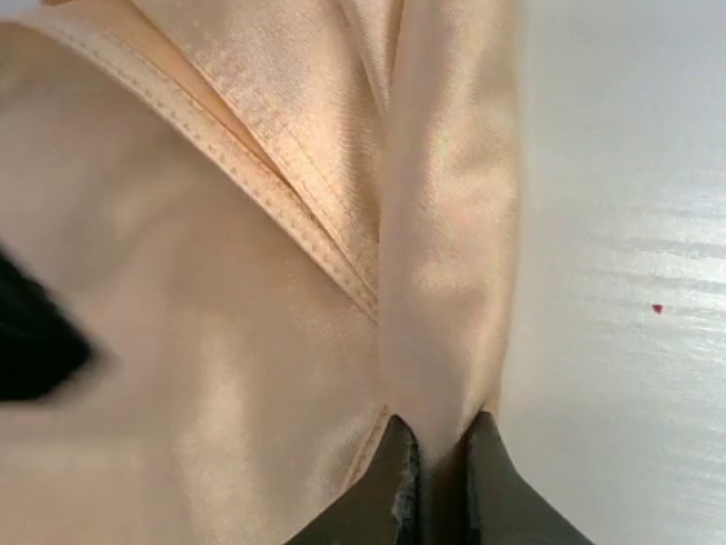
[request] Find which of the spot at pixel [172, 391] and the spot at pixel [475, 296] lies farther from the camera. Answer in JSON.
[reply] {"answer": "spot at pixel [172, 391]"}
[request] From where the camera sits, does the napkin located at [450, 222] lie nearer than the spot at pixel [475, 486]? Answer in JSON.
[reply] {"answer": false}
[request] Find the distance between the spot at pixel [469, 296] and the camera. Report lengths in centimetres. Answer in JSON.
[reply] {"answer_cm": 15.2}
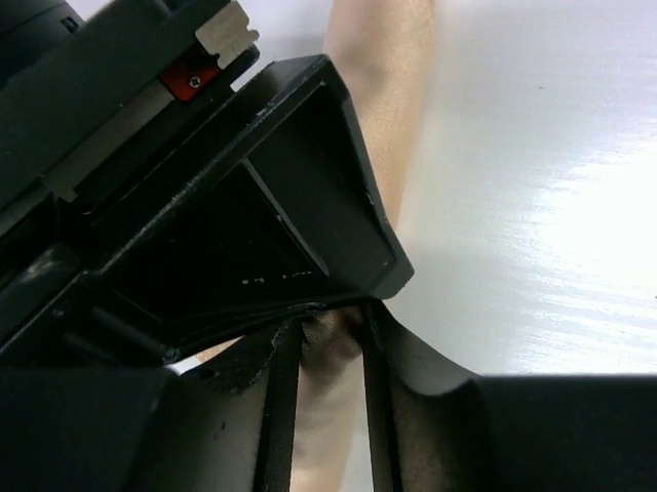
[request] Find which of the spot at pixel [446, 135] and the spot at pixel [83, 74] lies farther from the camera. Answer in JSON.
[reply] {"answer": "spot at pixel [446, 135]"}
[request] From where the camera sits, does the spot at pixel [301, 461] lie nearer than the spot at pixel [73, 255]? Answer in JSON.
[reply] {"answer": false}
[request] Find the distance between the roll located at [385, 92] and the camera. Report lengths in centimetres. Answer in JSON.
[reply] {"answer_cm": 13.4}
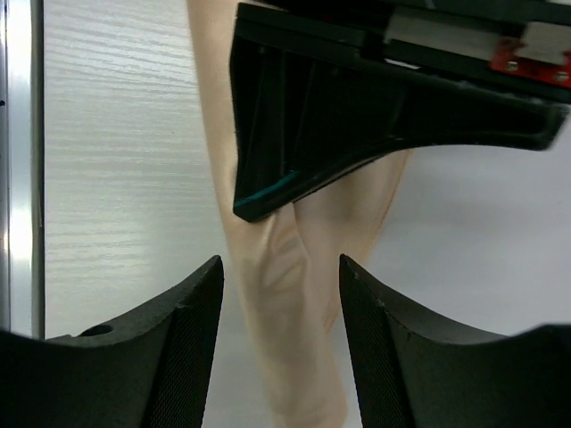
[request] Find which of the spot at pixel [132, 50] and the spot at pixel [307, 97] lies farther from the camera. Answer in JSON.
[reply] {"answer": "spot at pixel [132, 50]"}
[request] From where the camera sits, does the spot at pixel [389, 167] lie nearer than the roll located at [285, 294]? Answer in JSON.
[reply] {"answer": false}
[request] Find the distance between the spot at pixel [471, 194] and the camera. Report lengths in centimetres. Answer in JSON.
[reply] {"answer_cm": 22.0}
